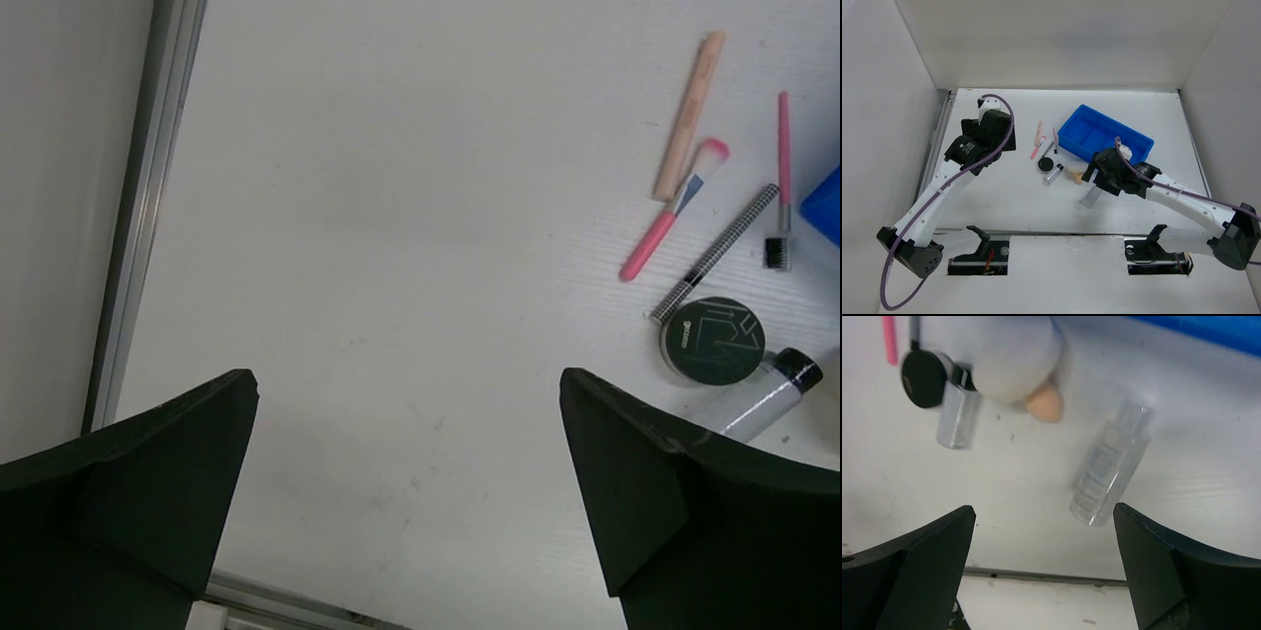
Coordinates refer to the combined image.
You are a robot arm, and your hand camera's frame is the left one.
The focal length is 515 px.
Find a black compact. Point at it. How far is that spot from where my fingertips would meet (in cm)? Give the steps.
Where the fingertips would meet: pixel (403, 378), depth ≈ 14.9 cm
Black compact: pixel (711, 345), depth ≈ 35.2 cm
Ahead = object depth - fingertip depth = 35.2 - 14.9 = 20.3 cm
Right of the fingertips ≈ 20.4 cm
Down from the fingertips ≈ -0.1 cm
Straight-line distance = √(ahead² + right² + down²) = √(20.3² + 20.4² + (-0.1)²) = 28.8 cm
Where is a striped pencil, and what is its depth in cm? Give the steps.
Position in the image: (715, 250)
Opposite edges: (654, 320), (774, 185)
Apparent size = √((774 - 654)² + (320 - 185)²) = 181 px
True size ≈ 13.0 cm
Depth = focal length · true size / apparent size = 515 · 13.0 / 181 = 37.0 cm
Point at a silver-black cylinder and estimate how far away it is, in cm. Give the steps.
Position in the image: (762, 400)
Opposite edges: (743, 380), (777, 420)
Apparent size = √((777 - 743)² + (420 - 380)²) = 52 px
True size ≈ 3.3 cm
Depth = focal length · true size / apparent size = 515 · 3.3 / 52 = 32.7 cm
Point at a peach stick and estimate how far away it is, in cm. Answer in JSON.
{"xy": [689, 112], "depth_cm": 38.2}
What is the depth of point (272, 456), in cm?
42.5
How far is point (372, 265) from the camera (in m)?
0.421
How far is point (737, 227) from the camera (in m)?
0.373
